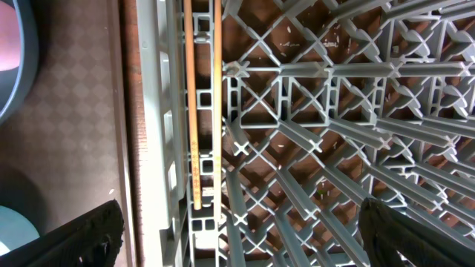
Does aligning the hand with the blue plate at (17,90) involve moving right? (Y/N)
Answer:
N.
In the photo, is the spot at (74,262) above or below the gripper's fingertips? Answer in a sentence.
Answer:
The spot at (74,262) appears below the gripper's fingertips in the photo.
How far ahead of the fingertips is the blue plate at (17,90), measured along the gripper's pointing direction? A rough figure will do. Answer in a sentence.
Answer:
Along the gripper's pointing direction, the blue plate at (17,90) lies ahead of the fingertips by 10 cm.
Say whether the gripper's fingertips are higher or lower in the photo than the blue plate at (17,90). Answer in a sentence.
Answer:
The gripper's fingertips are lower in the photo.
